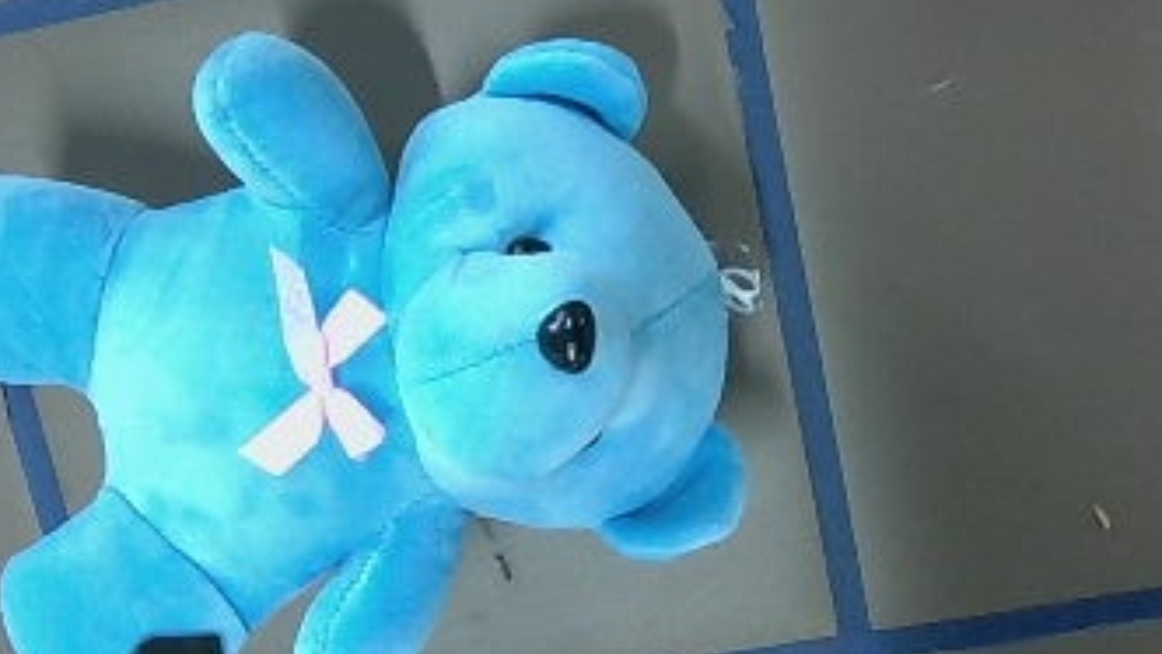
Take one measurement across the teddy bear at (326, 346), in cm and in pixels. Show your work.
True size ~ 15.3 cm
Endpoints: (198, 74), (445, 595)
Size in pixels = sqrt((445 - 198)**2 + (595 - 74)**2) = 577 px
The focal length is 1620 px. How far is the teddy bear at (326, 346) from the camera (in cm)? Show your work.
Distance from the camera = focal length * true size / size in pixels = 1620 * 15.3 / 577 = 43.0 cm
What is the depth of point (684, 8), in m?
0.451
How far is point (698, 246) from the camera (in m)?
0.430
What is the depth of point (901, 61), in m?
0.449
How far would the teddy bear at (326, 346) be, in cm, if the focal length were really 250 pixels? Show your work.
Distance from the camera = focal length * true size / size in pixels = 250 * 15.3 / 577 = 6.6 cm
